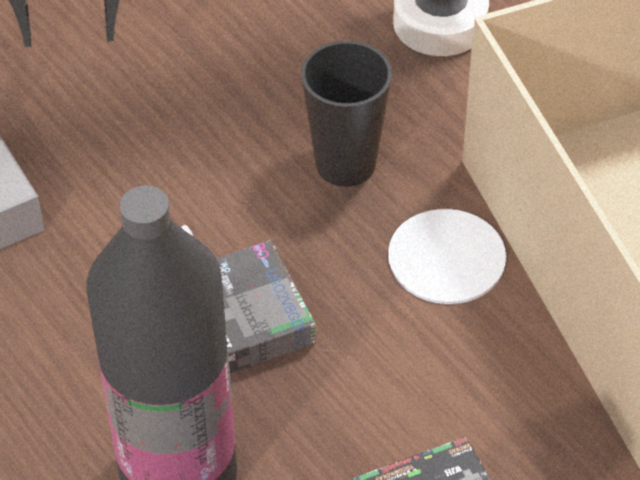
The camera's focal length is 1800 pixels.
Prompt: What's the depth of the bottle at (x=162, y=347) in this frame, in metres?
Response: 1.2 m.

Prompt: how far away is the cup at (x=348, y=124) from the camera in this shot
(Unit: metres)
Response: 1.4 m.

Prompt: I'd like the distance from the camera to the coaster at (x=447, y=256). (Unit: metres)
Response: 1.5 m.

Prompt: Can you tell if the spot at pixel (x=462, y=138) is more than 2.2 m away from the camera?
Response: Nope.

Prompt: What's the z-distance of the box at (x=262, y=307) from the camera, in metres?
Response: 1.4 m.

Prompt: What's the as-the-crow-flies distance from the bottle at (x=162, y=347) to the coaster at (x=447, y=256), in metres?
Response: 0.4 m.

Prompt: Please compute the straight-line distance between the spot at pixel (x=462, y=138) and the spot at pixel (x=284, y=344). (Unit: metres)
Response: 0.3 m.

Prompt: Find the depth of the spot at pixel (x=594, y=368). (Unit: metres)
Response: 1.4 m.

